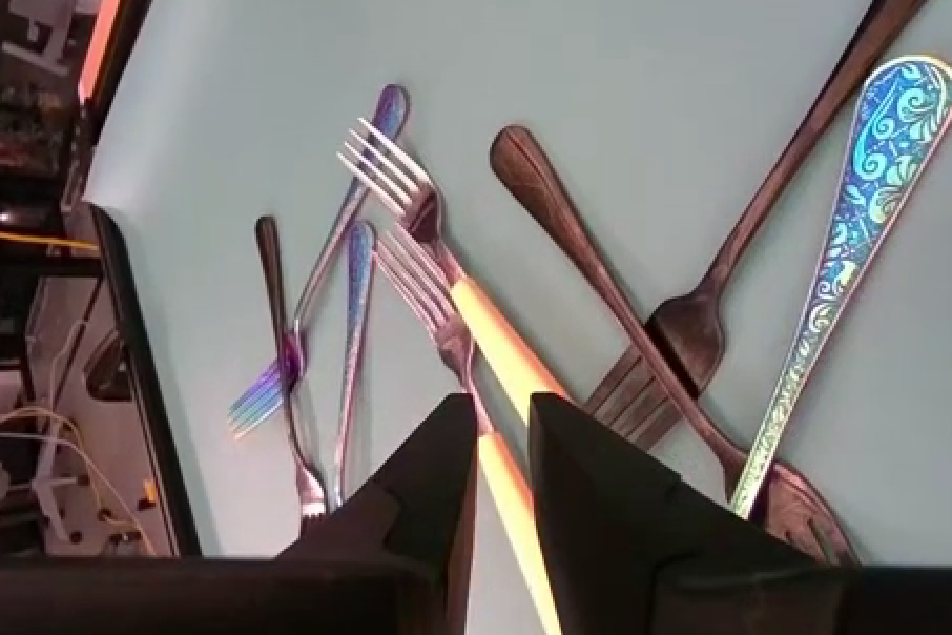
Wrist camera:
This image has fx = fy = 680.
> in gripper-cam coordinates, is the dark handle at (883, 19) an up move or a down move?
up
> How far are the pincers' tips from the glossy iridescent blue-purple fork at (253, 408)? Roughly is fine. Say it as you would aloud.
thirty-one centimetres
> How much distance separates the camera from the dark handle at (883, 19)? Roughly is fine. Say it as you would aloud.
sixteen centimetres
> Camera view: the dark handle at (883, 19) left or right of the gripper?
right
